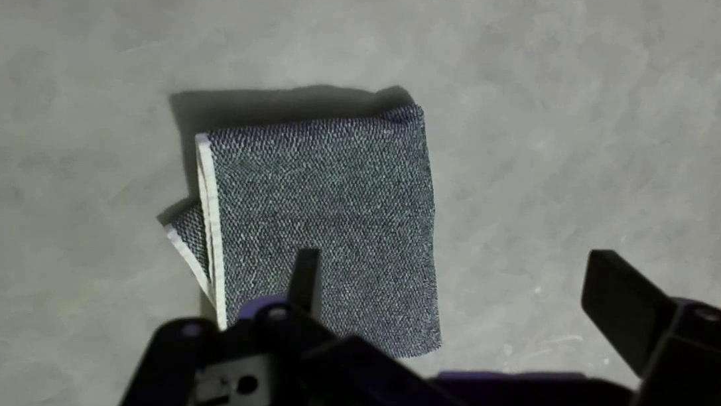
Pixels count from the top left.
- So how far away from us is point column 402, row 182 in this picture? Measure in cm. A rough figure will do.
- 41 cm
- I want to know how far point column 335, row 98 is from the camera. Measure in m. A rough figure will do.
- 0.40 m
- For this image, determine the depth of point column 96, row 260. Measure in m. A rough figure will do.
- 0.40 m
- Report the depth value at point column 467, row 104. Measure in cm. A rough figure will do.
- 45 cm
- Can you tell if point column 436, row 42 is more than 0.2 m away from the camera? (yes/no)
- yes
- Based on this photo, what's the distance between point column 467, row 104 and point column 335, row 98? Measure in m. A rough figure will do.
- 0.13 m
